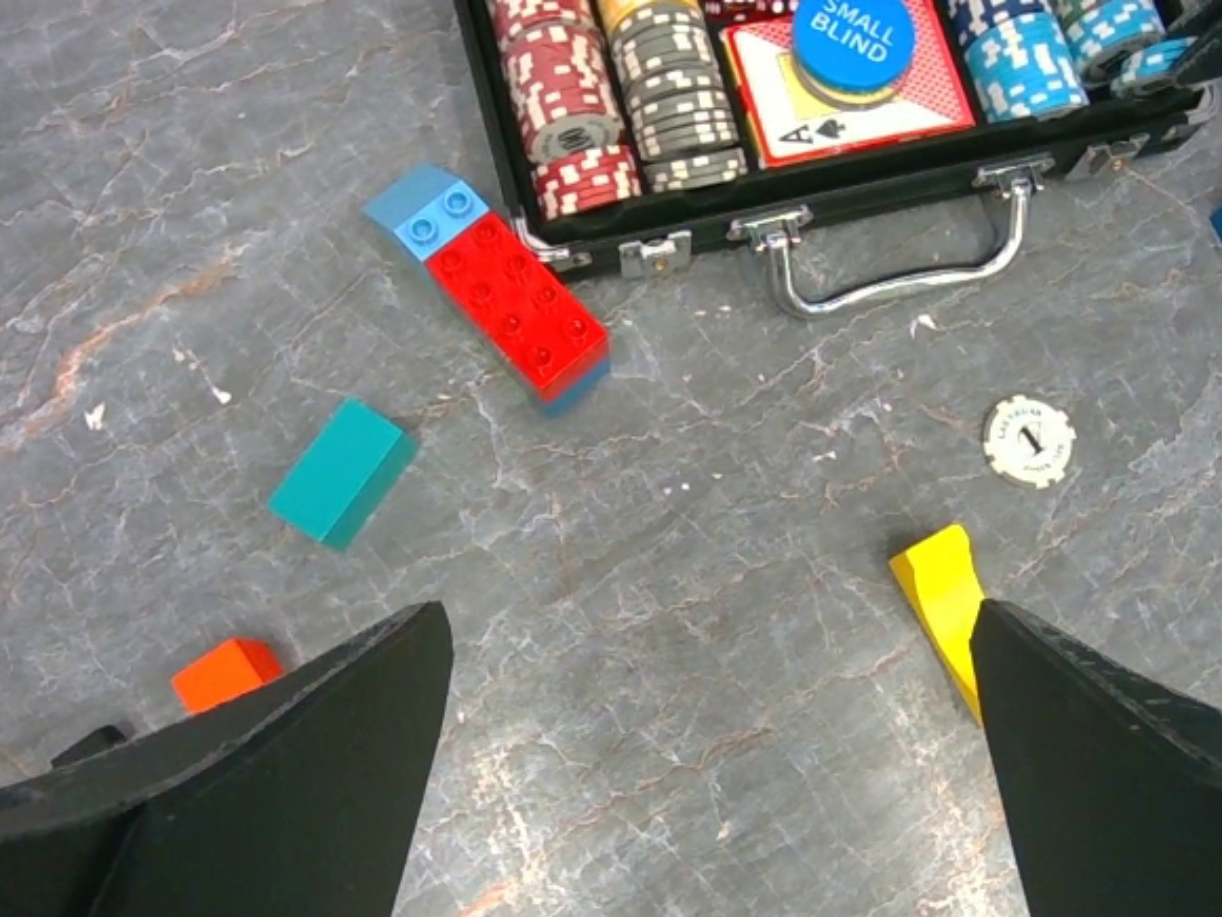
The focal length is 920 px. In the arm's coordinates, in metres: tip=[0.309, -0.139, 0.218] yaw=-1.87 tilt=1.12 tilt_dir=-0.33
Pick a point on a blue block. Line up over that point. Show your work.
Blue block: at (426, 209)
Going straight down, the gripper lands at: (683, 684)
Gap right in the picture ≈ -0.094 m
Gap up in the picture ≈ 0.165 m
Picture right, in the arm's axes = (cos(yaw), sin(yaw)) = (cos(-1.87), sin(-1.87)) = (-0.295, -0.956)
Picture up, in the arm's axes = (-sin(yaw), cos(yaw)) = (0.956, -0.295)
Move = gap right * picture right + gap up * picture up = -0.094 * (-0.295, -0.956) + 0.165 * (0.956, -0.295) = (0.185, 0.041) m
Goal = tip + move = (0.309, -0.139) + (0.185, 0.041) = (0.494, -0.098) m
Distance to move = sqrt(0.185^2 + 0.041^2) = 0.189 m
Lined up before the move (within 0.02 m)? 0.189 >= 0.02, so no
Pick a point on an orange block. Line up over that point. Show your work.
Orange block: at (239, 665)
Going straight down, the gripper lands at: (683, 684)
Gap right in the picture ≈ -0.155 m
Gap up in the picture ≈ 0.006 m
Picture right, in the arm's axes = (cos(yaw), sin(yaw)) = (cos(-1.87), sin(-1.87)) = (-0.295, -0.956)
Picture up, in the arm's axes = (-sin(yaw), cos(yaw)) = (0.956, -0.295)
Move = gap right * picture right + gap up * picture up = -0.155 * (-0.295, -0.956) + 0.006 * (0.956, -0.295) = (0.051, 0.146) m
Goal = tip + move = (0.309, -0.139) + (0.051, 0.146) = (0.360, 0.007) m
Distance to move = sqrt(0.051^2 + 0.146^2) = 0.155 m
Lined up before the move (within 0.02 m)? 0.155 >= 0.02, so no
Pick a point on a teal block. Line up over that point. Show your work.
Teal block: at (331, 490)
Going straight down, the gripper lands at: (683, 684)
Gap right in the picture ≈ -0.128 m
Gap up in the picture ≈ 0.068 m
Picture right, in the arm's axes = (cos(yaw), sin(yaw)) = (cos(-1.87), sin(-1.87)) = (-0.295, -0.956)
Picture up, in the arm's axes = (-sin(yaw), cos(yaw)) = (0.956, -0.295)
Move = gap right * picture right + gap up * picture up = -0.128 * (-0.295, -0.956) + 0.068 * (0.956, -0.295) = (0.103, 0.102) m
Goal = tip + move = (0.309, -0.139) + (0.103, 0.102) = (0.412, -0.037) m
Distance to move = sqrt(0.103^2 + 0.102^2) = 0.145 m
Lined up before the move (within 0.02 m)? 0.145 >= 0.02, so no
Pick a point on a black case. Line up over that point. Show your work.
Black case: at (637, 237)
Going straight down, the gripper lands at: (683, 684)
Gap right in the picture ≈ -0.018 m
Gap up in the picture ≈ 0.165 m
Picture right, in the arm's axes = (cos(yaw), sin(yaw)) = (cos(-1.87), sin(-1.87)) = (-0.295, -0.956)
Picture up, in the arm's axes = (-sin(yaw), cos(yaw)) = (0.956, -0.295)
Move = gap right * picture right + gap up * picture up = -0.018 * (-0.295, -0.956) + 0.165 * (0.956, -0.295) = (0.163, -0.031) m
Goal = tip + move = (0.309, -0.139) + (0.163, -0.031) = (0.472, -0.170) m
Distance to move = sqrt(0.163^2 + (-0.031)^2) = 0.166 m
Lined up before the move (within 0.02 m)? 0.166 >= 0.02, so no
